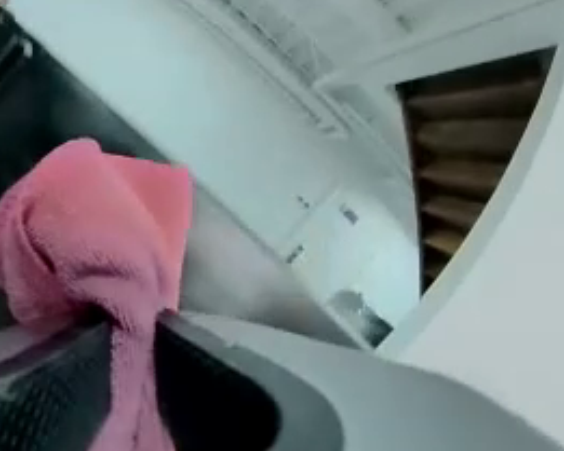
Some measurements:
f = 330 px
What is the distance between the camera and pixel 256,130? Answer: 3.645 meters or so.
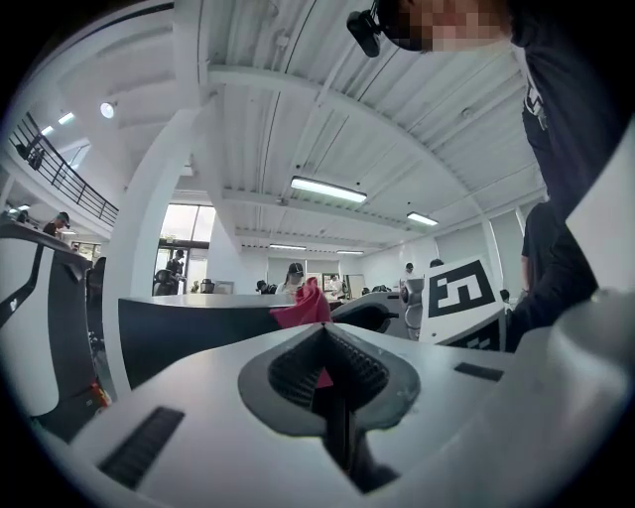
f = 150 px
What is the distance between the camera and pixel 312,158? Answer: 1.880 meters or so.
